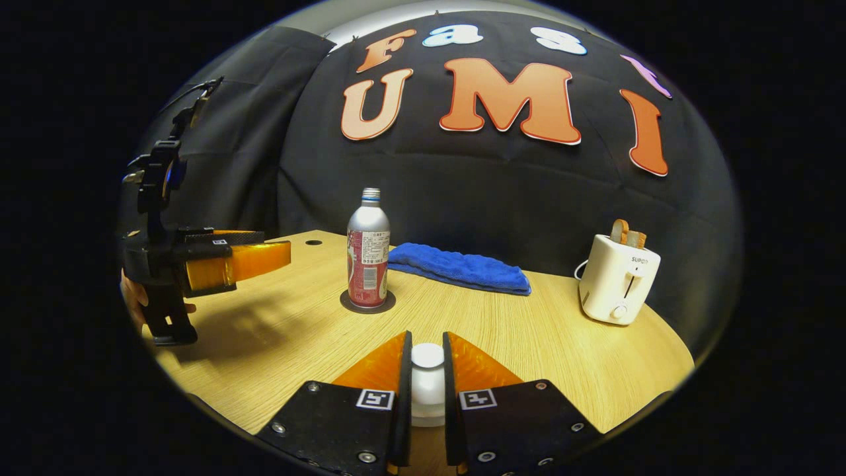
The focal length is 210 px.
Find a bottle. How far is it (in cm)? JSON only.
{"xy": [368, 229], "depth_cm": 27.4}
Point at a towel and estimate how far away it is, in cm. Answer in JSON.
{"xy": [474, 272], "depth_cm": 45.2}
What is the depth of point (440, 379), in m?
0.095
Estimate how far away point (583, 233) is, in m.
0.421
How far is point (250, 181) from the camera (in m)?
0.608
